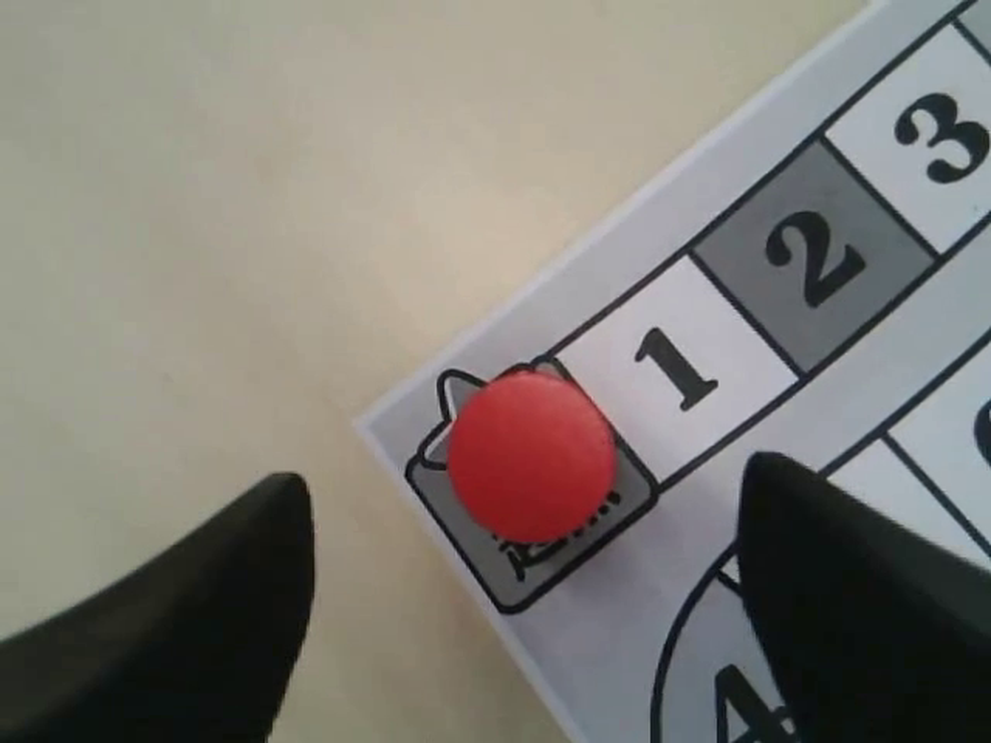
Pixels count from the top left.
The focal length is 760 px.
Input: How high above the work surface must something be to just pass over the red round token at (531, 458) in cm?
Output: 5.7 cm
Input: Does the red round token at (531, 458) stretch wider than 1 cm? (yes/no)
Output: Yes
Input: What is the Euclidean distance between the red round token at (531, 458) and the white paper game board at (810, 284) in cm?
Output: 10.0 cm
